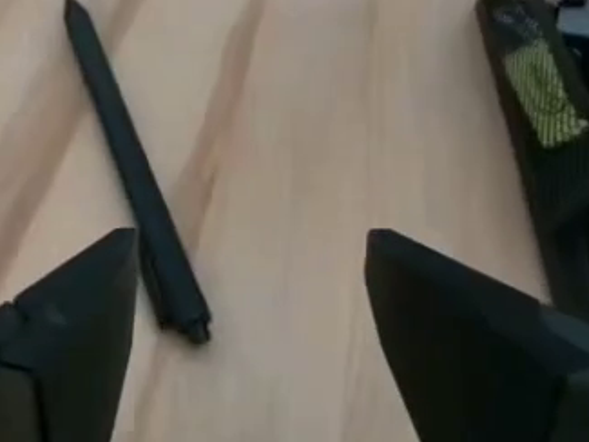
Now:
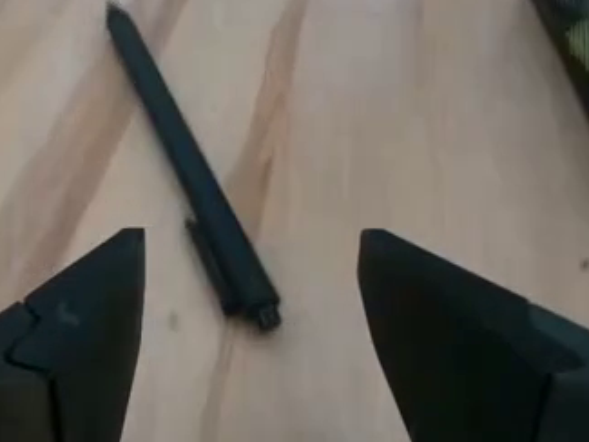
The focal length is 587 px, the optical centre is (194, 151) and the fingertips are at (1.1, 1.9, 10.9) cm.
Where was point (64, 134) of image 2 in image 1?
[16, 136]
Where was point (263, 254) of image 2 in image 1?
[199, 269]
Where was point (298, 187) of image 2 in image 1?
[237, 201]
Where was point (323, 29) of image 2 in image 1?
[277, 36]
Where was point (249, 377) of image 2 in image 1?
[180, 389]
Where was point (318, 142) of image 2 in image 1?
[260, 155]
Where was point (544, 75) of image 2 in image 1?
[479, 96]
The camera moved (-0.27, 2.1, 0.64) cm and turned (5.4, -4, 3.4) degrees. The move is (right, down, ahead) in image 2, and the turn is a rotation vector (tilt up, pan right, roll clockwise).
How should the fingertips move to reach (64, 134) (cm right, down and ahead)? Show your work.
Same point in image 1: (16, 136)
Lens distortion: small
Without the rotation = (16, 136) rotated by (-5.4, 4, -3.4) degrees = (61, 200)
Disparity in y = 200 − 134 = 66 px
Pixels from centre = 200 − 151 = 49 px
Depth = (focal length × move down − pixels from centre × move ahead) ÷ disparity = (587 × 2.1 − 49 × 0.64) ÷ 66 = (1232.7 − 31.36) ÷ 66 = 1201.34 ÷ 66 = 18.2 cm
Right of the camera = (x − centre x) × depth ÷ focal length = (64 − 194) × 18.2 ÷ 587 = -4.0 cm
Down from the camera = (y − centre y) × depth ÷ focal length = (134 − 151) × 18.2 ÷ 587 = -0.5 cm
Offset = (right, down, depth) − fingertips = (-4.0, -0.5, 18.2) − (1.1, 1.9, 10.9) = (-5.1, -2.4, 7.3) cm
Between the fingers? no
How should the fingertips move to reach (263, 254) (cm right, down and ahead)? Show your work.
Same point in image 1: (199, 269)
Lens distortion: small
Without the rotation = (199, 269) rotated by (-5.4, 4, -3.4) degrees = (250, 327)
Disparity in y = 327 − 254 = 73 px
Pixels from centre = 327 − 151 = 176 px
Depth = (focal length × move down − pixels from centre × move ahead) ÷ disparity = (587 × 2.1 − 176 × 0.64) ÷ 73 = (1232.7 − 112.64) ÷ 73 = 1120.06 ÷ 73 = 15.3 cm
Right of the camera = (x − centre x) × depth ÷ focal length = (263 − 194) × 15.3 ÷ 587 = 1.8 cm
Down from the camera = (y − centre y) × depth ÷ focal length = (254 − 151) × 15.3 ÷ 587 = 2.7 cm
Offset = (right, down, depth) − fingertips = (1.8, 2.7, 15.3) − (1.1, 1.9, 10.9) = (0.7, 0.8, 4.4) cm
Between the fingers? no
